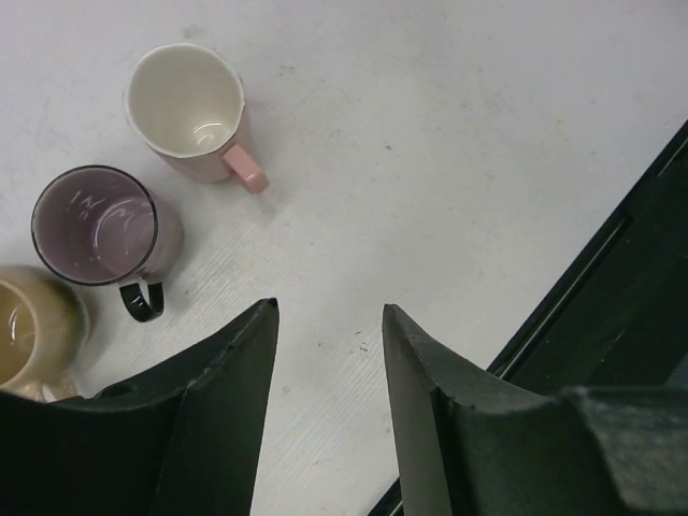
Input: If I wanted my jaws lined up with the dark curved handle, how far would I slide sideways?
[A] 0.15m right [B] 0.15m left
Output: [B] 0.15m left
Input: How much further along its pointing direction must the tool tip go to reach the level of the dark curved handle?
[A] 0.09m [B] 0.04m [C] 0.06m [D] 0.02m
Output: [A] 0.09m
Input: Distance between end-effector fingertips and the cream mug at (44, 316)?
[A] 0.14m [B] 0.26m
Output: [B] 0.26m
